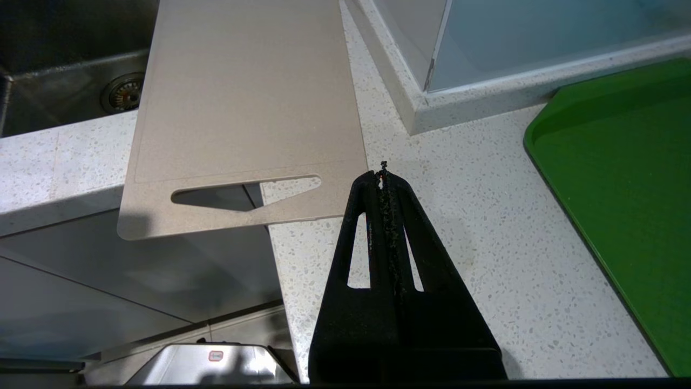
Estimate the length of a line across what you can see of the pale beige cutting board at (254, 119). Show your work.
Real size ≈ 24.5 cm
Endpoints: (137, 119), (358, 119)
Apparent size = 358 - 137 = 221 px
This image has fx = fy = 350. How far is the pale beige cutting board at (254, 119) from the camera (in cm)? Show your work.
Distance = focal length · real size / apparent size = 350 · 24.5 / 221 = 38.8 cm
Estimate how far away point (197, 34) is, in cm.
43.4
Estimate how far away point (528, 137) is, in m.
0.364
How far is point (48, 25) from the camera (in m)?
0.660
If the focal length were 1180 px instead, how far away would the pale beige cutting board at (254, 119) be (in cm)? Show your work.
Distance = focal length · real size / apparent size = 1180 · 24.5 / 221 = 130.8 cm
